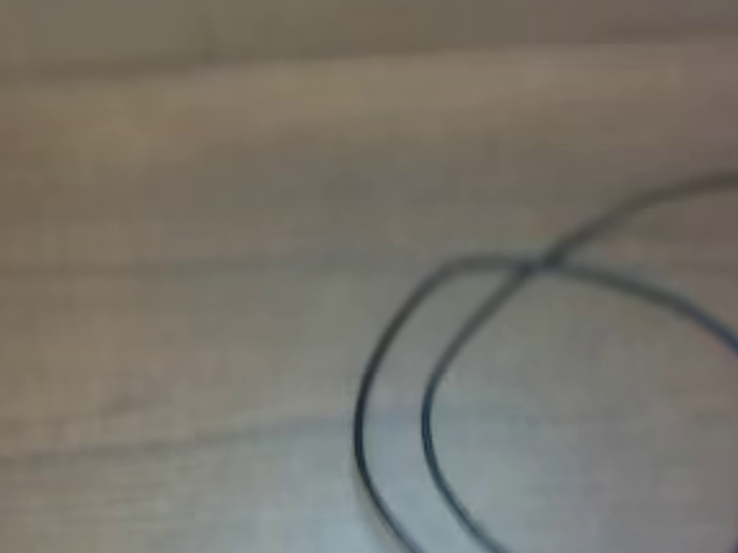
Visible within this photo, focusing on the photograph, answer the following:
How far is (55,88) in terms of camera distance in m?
0.586

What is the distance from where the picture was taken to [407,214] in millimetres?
534

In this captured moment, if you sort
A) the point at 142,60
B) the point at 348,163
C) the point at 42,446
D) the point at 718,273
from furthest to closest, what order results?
the point at 142,60 > the point at 348,163 > the point at 718,273 > the point at 42,446

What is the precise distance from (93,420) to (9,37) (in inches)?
11.42

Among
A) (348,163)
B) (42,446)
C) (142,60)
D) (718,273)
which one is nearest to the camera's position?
(42,446)

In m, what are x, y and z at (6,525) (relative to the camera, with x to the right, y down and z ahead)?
(-0.202, 0.140, 0.431)

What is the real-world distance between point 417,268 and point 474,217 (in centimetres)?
4.9

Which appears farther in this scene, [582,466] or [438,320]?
[438,320]

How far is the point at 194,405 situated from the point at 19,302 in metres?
0.137

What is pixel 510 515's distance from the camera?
1.461 ft

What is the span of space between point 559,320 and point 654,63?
19.7cm

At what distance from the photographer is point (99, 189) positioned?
54.2 centimetres

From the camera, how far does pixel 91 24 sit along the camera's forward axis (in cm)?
56.0

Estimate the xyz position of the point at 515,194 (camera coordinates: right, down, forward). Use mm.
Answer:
(85, -49, 541)

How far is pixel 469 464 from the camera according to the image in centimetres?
45.8

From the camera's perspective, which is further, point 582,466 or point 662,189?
point 662,189

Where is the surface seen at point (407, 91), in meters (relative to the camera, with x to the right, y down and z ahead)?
(0.022, -0.122, 0.581)

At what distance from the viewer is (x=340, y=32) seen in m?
0.583

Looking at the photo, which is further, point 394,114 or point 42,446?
point 394,114

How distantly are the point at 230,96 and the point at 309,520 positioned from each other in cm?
29.7

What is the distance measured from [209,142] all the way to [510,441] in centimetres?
27.2

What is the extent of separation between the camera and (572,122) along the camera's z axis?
567 mm

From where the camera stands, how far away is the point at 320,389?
476 millimetres
